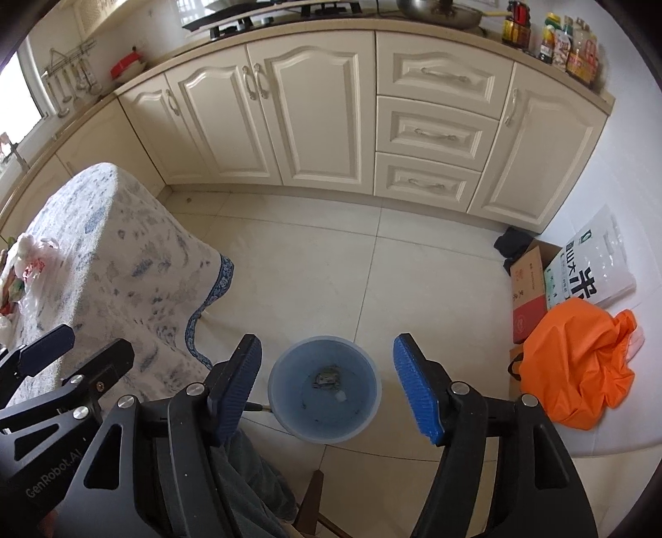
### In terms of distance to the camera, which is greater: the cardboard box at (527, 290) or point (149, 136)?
point (149, 136)

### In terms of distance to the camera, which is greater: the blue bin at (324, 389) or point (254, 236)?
point (254, 236)

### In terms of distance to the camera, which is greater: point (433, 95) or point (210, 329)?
point (210, 329)

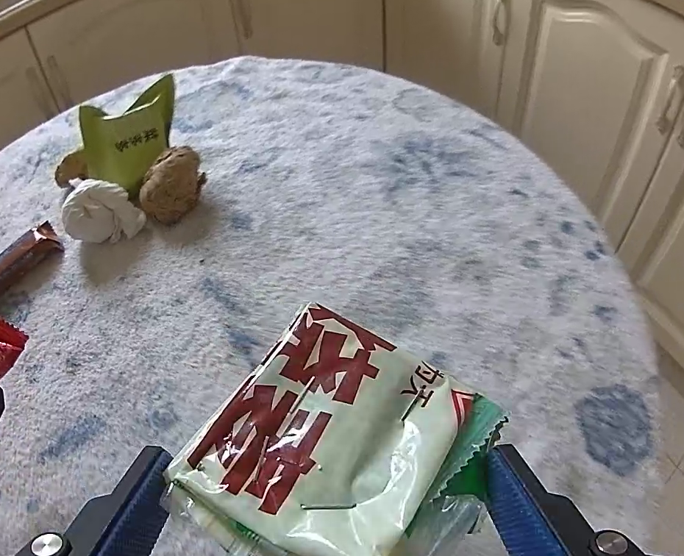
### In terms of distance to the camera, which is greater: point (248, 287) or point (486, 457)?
point (248, 287)

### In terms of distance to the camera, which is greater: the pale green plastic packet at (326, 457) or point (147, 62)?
point (147, 62)

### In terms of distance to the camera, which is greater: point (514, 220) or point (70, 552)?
point (514, 220)

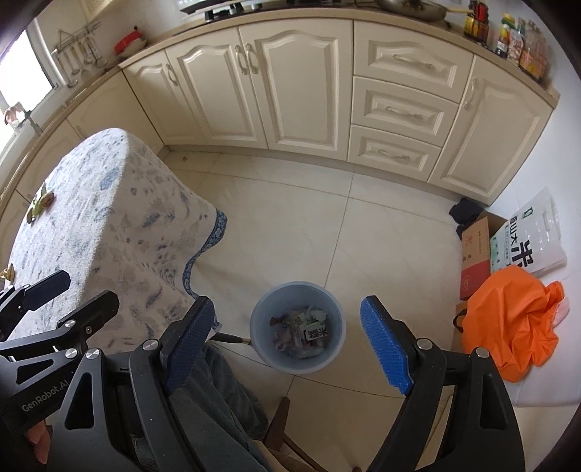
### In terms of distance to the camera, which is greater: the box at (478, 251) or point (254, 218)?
point (254, 218)

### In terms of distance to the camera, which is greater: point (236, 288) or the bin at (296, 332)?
point (236, 288)

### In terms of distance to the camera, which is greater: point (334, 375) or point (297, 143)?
point (297, 143)

